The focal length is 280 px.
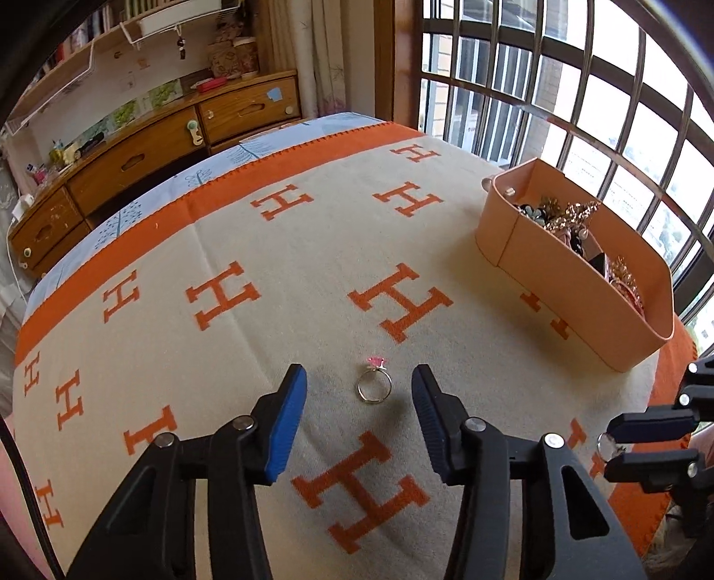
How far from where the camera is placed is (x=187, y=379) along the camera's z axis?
13.4 centimetres

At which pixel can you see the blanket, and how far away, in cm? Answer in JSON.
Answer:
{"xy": [277, 277], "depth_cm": 17.7}

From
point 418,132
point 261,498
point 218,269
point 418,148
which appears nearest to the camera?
point 261,498

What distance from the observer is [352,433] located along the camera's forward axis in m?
0.119

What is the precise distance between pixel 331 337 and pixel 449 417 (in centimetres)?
8.5

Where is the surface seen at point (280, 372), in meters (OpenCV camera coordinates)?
(-0.039, 0.037, 0.138)

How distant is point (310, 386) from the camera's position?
133 millimetres

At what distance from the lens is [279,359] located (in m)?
0.142

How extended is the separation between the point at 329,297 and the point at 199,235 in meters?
0.143

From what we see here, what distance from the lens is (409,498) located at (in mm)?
99

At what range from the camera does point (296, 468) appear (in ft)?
0.356

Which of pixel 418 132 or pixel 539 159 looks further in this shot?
pixel 418 132

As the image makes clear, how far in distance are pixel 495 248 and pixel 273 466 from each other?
181mm

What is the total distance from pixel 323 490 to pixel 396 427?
0.045 metres

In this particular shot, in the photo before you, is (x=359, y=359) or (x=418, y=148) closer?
(x=359, y=359)

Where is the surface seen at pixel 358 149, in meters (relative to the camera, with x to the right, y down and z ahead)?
(0.003, -0.186, 0.297)

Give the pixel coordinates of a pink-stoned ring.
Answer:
(374, 383)

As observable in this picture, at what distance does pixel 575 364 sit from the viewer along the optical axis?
130 millimetres

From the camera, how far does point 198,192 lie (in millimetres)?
260
